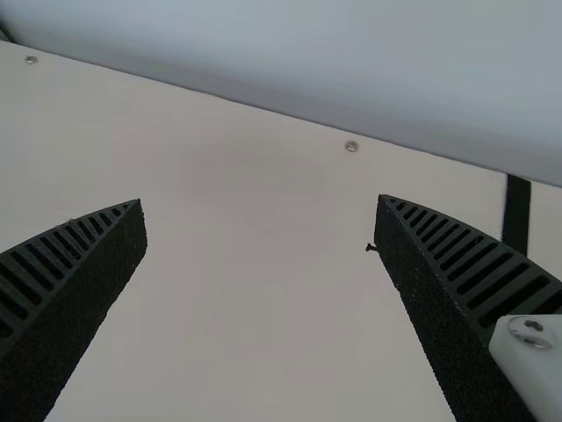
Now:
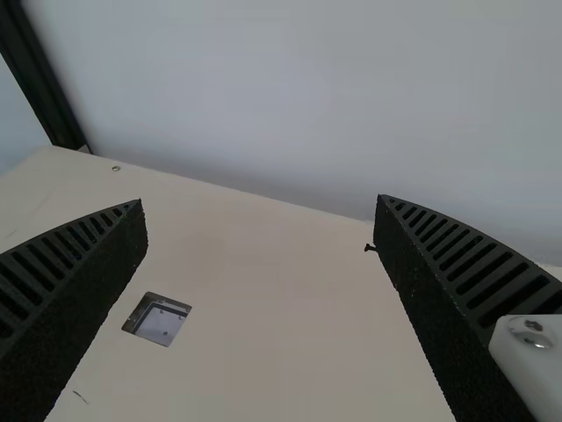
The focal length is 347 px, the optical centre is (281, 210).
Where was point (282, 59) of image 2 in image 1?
out of view
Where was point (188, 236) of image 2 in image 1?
[119, 149]
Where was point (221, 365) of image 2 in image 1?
[151, 303]
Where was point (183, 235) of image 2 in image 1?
[114, 148]
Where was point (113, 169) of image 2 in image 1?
[27, 61]
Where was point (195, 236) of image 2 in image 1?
[128, 150]
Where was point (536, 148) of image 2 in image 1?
out of view
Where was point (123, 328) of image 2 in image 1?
hidden
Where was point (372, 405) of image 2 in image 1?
[313, 349]
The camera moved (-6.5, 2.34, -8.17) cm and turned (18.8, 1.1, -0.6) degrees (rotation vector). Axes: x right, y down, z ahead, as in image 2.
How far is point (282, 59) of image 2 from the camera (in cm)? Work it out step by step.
In image 1: out of view, so can't triangulate
Estimated depth ≈ 42.4 cm
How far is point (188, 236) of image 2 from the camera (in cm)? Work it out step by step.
In image 1: (119, 149)
Lens distortion: small
Corrected for the turn = (119, 149) rotated by (-18.8, -1.1, 0.6) degrees = (112, 262)
Shift in x = 112 − 188 = -76 px
Pixels from centre = 112 − 281 = -169 px
Depth = (focal length × move right − pixels from centre × move ahead) / shift = (347 × (-6.5) − (-169) × (-8.17)) / (-76) = (-2255.5 − 1380.73) / (-76) = -3636.23 / (-76) = 47.8 cm
